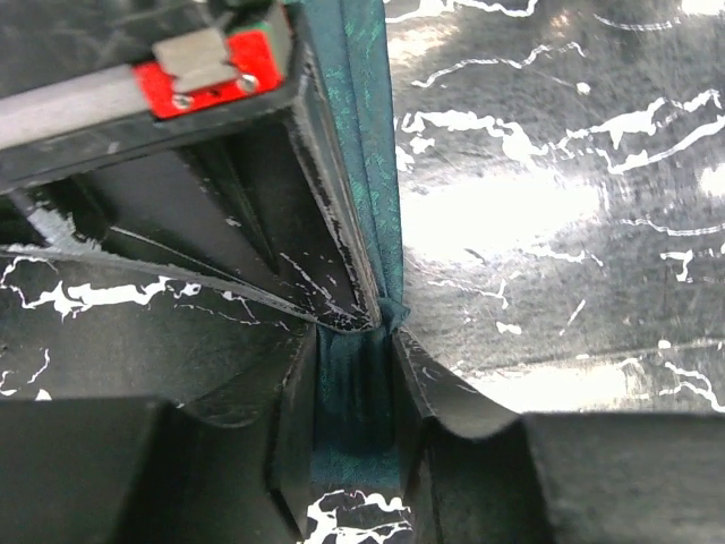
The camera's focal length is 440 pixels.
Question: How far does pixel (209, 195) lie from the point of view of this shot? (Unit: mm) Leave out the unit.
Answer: 96

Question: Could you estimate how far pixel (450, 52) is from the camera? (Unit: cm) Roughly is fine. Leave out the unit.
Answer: 15

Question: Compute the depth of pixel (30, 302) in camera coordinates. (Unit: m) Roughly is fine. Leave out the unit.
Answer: 0.15

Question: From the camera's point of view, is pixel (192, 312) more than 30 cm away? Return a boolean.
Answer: False

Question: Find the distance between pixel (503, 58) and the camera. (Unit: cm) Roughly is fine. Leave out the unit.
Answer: 15

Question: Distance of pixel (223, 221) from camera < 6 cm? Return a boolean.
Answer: False

